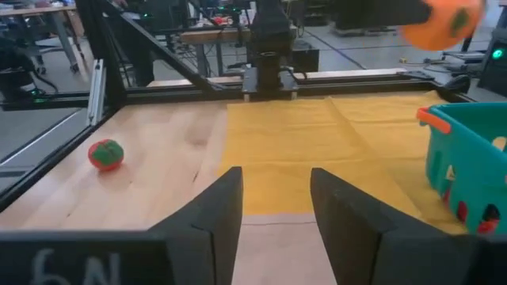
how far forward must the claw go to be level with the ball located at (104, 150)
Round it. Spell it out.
Twenty-three centimetres

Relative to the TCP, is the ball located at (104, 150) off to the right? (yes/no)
No

